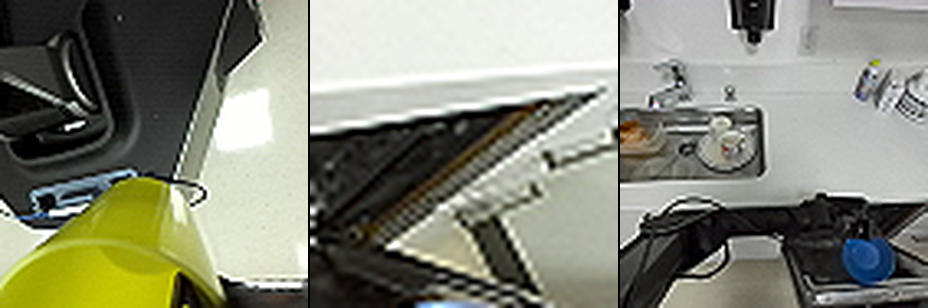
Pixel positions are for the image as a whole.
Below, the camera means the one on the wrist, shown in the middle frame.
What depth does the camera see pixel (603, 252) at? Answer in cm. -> It's roughly 118.5 centimeters from the lens.
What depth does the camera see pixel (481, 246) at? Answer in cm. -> It's roughly 145.0 centimeters from the lens.
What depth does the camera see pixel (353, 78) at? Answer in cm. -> It's roughly 24.9 centimeters from the lens.
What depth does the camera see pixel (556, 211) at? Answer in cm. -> It's roughly 124.3 centimeters from the lens.
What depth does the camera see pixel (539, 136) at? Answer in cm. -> It's roughly 68.3 centimeters from the lens.
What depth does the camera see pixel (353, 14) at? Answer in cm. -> It's roughly 27.0 centimeters from the lens.
